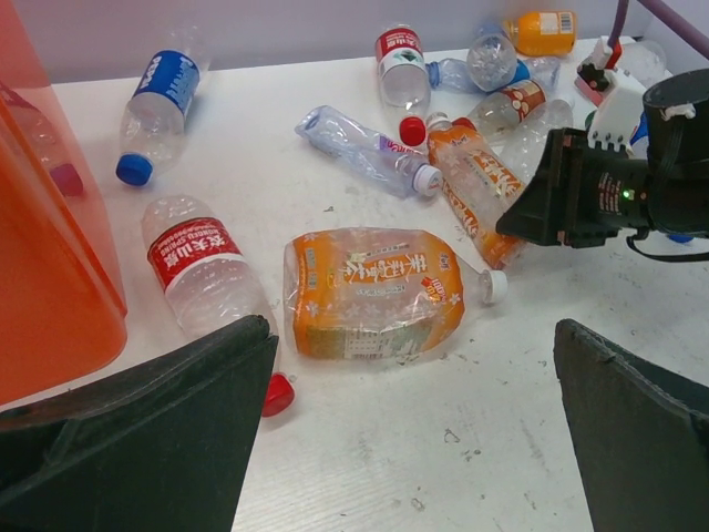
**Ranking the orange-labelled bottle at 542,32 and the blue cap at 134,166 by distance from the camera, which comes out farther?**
orange-labelled bottle

